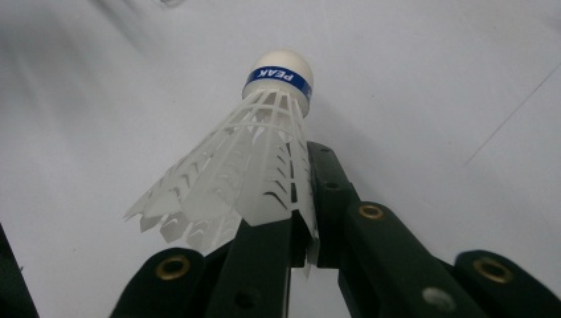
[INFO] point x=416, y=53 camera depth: 176 mm
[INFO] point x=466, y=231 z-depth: 134 mm
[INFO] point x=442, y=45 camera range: 176 mm
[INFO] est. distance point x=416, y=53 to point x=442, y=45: 17 mm
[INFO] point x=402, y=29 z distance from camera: 184 mm
